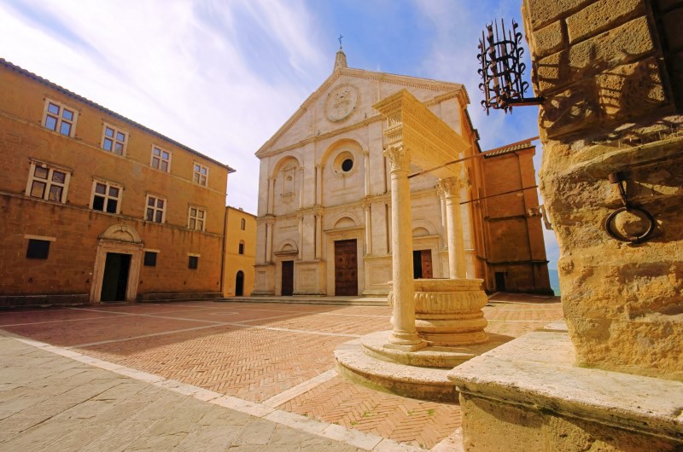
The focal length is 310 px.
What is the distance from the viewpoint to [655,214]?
6.54ft

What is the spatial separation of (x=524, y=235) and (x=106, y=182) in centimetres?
2837

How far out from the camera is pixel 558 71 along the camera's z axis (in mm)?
2521

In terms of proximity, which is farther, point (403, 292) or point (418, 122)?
point (418, 122)

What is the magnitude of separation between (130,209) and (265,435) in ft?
72.0

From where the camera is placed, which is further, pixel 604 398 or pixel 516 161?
pixel 516 161

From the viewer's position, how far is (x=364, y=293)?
1812cm

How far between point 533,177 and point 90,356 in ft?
88.9

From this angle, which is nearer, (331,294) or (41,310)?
(41,310)

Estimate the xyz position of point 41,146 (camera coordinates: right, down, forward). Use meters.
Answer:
(-15.91, -4.23, 16.36)

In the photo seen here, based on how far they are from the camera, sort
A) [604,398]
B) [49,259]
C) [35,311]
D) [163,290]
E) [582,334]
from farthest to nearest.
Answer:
1. [163,290]
2. [49,259]
3. [35,311]
4. [582,334]
5. [604,398]

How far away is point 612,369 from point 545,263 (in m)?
23.3

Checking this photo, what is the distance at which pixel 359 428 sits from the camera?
3.02 metres

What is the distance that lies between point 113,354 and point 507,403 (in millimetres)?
6630

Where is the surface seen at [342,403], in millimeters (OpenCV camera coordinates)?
(15, 2092, 3627)

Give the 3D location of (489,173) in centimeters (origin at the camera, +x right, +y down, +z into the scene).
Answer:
(1226, -435, 2555)

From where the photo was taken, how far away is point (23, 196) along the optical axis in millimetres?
15445

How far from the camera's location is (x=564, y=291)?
7.47 ft

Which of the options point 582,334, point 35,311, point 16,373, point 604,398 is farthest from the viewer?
point 35,311

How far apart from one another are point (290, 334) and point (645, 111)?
24.5ft

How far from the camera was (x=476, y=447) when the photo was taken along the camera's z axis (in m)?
2.08

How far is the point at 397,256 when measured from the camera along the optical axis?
505 centimetres

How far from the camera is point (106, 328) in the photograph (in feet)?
28.8
